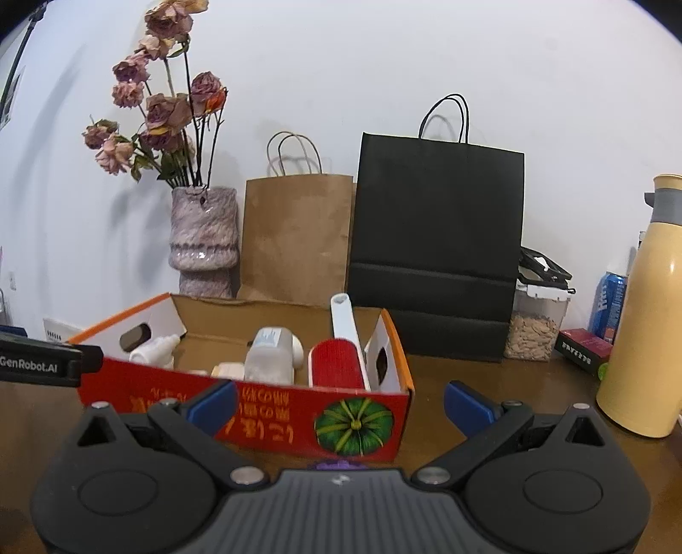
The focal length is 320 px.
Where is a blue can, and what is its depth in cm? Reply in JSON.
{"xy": [607, 308], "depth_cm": 45.9}
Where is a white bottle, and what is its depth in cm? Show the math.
Location: (268, 362)
Edge pixels: (246, 356), (293, 356)
Span in pixels = 293 − 246 = 47 px
Real span ≈ 4.3 cm
Depth = focal length × real span / span in pixels = 320 × 4.3 / 47 = 29.3 cm
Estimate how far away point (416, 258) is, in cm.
44.4
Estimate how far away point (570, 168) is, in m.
0.451
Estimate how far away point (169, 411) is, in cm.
7.8
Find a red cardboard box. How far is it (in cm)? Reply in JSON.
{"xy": [301, 420], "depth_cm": 22.5}
